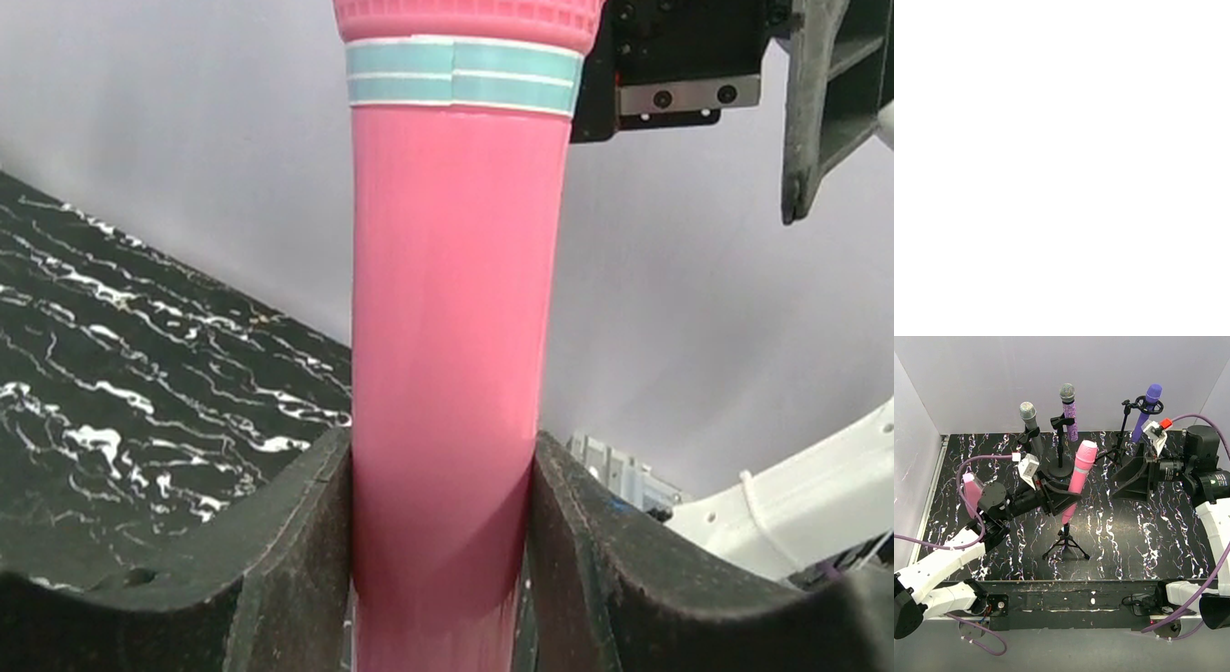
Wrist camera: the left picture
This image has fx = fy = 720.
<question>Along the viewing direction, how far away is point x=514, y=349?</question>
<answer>11.3 centimeters</answer>
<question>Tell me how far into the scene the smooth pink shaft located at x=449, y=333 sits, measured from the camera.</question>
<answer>10.8 centimeters</answer>
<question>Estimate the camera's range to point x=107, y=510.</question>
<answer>50.3 centimeters</answer>
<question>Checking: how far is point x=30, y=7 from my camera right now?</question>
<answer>71.8 centimeters</answer>
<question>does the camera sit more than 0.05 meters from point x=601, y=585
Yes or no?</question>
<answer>yes</answer>
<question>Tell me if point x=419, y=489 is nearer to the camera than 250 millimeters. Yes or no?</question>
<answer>yes</answer>
